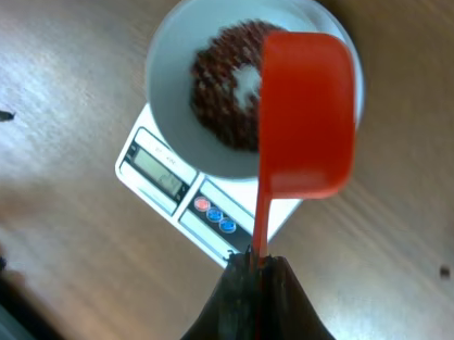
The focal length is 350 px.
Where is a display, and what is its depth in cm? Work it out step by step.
Position in the image: (146, 162)
Edges: (136, 153), (177, 190)
Size in pixels = sqrt((177 - 136)**2 + (190 - 153)**2) = 55 px
Physical size ~ 5.0 cm
Depth = focal length * physical size / size in pixels = 350 * 5.0 / 55 = 31.8 cm
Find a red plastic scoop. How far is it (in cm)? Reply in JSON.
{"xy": [301, 146], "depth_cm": 8.5}
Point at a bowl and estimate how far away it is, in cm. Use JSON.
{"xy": [226, 3], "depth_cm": 22.4}
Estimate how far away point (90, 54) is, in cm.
33.9
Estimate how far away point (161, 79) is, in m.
0.24
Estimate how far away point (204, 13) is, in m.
0.23
